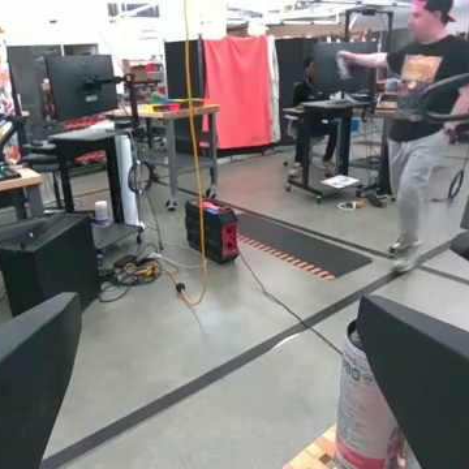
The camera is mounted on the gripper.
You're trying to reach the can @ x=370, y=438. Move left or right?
right
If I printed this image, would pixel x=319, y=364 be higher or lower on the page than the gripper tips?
lower
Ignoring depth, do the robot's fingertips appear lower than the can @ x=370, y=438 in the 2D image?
no
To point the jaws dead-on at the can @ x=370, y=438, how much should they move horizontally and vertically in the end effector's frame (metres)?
right by 0.147 and down by 0.222
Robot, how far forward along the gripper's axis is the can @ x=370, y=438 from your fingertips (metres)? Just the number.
0.177
